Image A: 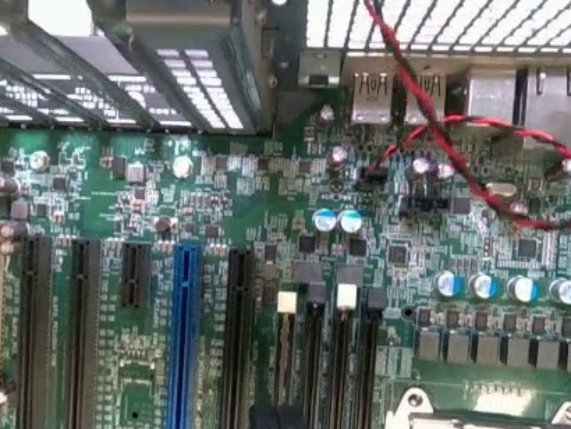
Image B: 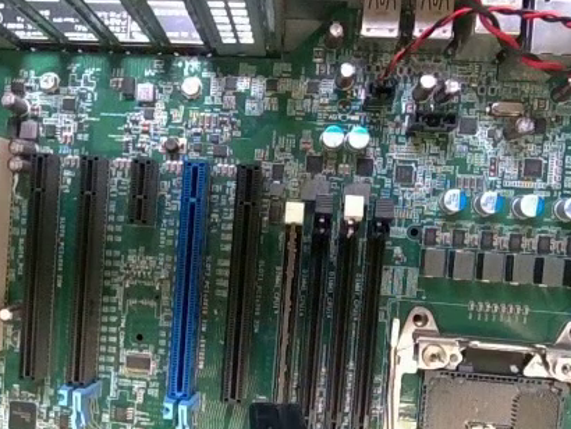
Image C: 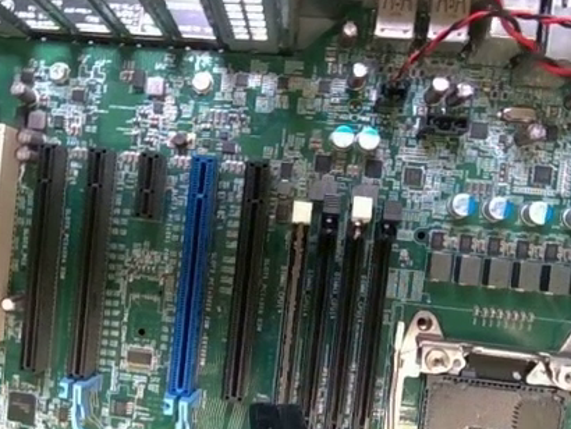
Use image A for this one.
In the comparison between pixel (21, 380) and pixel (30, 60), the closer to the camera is pixel (30, 60).
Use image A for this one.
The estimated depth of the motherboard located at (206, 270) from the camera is 8.2 inches.
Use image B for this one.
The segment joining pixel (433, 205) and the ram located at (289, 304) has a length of 2.6 inches.
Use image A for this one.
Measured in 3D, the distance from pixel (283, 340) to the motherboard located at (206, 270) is 1.8 inches.
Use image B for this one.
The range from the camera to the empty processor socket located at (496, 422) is 8.0 inches.
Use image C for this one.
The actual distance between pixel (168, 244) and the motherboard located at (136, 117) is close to 2.0 inches.
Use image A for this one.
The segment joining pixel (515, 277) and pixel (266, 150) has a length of 4.0 inches.
